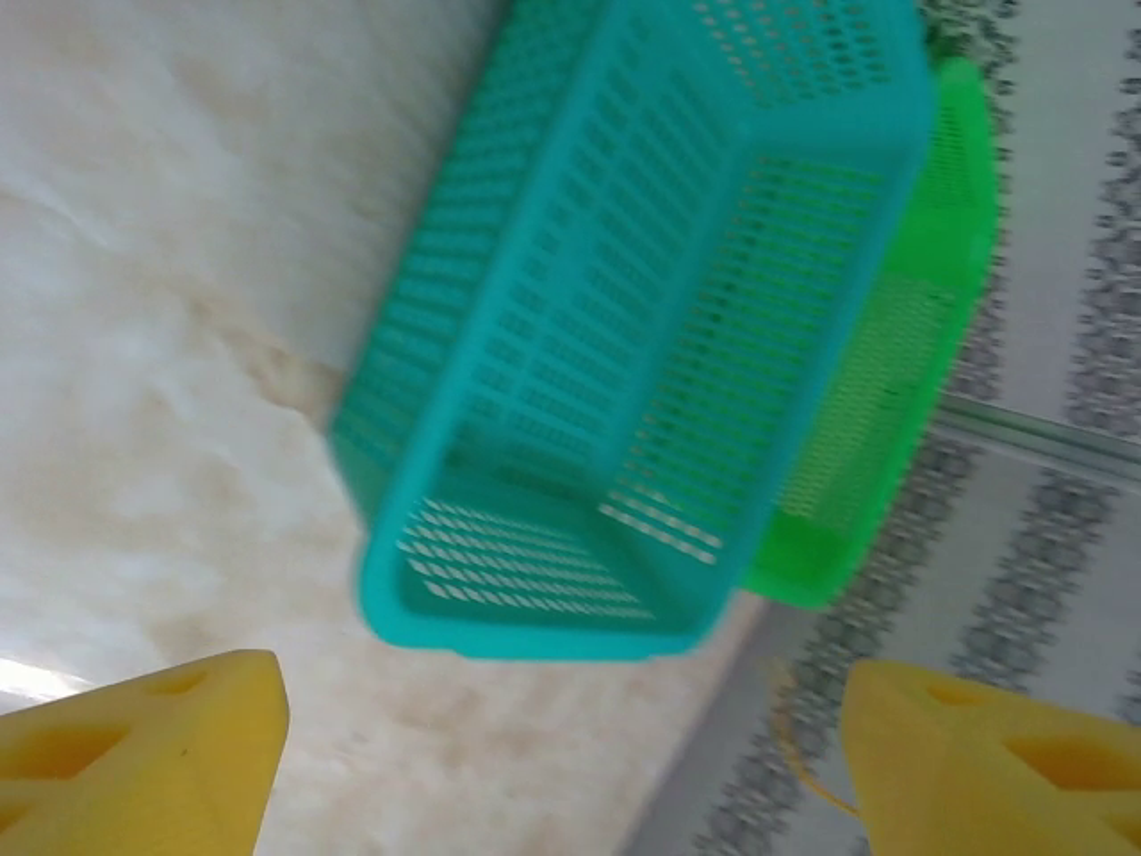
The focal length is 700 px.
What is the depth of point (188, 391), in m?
0.263
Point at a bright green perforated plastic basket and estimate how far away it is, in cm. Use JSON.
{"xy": [874, 414], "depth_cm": 62.3}
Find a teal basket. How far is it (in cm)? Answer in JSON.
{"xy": [674, 182], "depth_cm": 41.7}
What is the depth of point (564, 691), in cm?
52.1
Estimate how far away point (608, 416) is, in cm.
44.2
